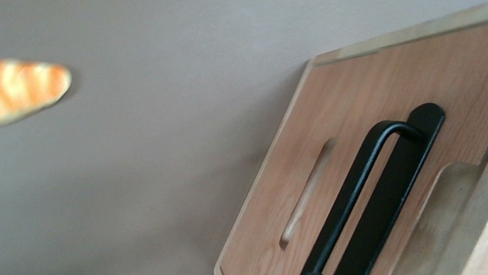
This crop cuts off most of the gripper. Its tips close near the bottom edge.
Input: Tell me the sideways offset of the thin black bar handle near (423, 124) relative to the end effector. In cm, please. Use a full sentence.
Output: Relative to the jaws, the side-to-side position of the thin black bar handle near (423, 124) is 14 cm to the right.
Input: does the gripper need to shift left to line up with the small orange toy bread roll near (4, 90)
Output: yep
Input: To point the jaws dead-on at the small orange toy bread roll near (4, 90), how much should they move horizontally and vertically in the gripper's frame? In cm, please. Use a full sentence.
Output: Move the gripper 23 cm to the left and 9 cm up.
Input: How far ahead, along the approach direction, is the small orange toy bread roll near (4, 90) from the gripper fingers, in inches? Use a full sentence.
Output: In the pointing direction, the distance still to close between the jaws and the small orange toy bread roll near (4, 90) is 9 in.
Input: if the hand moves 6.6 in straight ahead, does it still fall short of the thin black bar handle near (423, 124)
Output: nope
